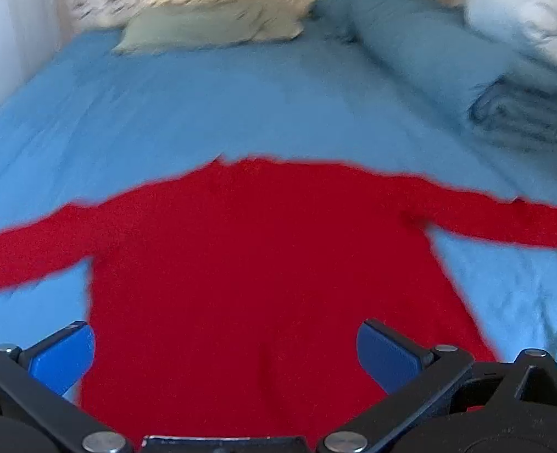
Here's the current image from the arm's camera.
From the blue bed located at (176, 114) to the green pillow located at (214, 26) it is 25.5in.
The green pillow located at (214, 26) is at a depth of 51.6in.
Comparing how far the white pillow located at (544, 26) and the spot at pixel (166, 296) are from the camera, the farther is the white pillow located at (544, 26).
The segment joining the white pillow located at (544, 26) and the red long-sleeved sweater located at (263, 257) has a length of 30.5in.
Measured from the camera, the red long-sleeved sweater located at (263, 257) is 20.1in away.
Of the spot at pixel (201, 390) and the spot at pixel (518, 37), the one with the larger depth is the spot at pixel (518, 37).
From the viewpoint of this photo, the blue bed located at (176, 114) is 33.7in away.
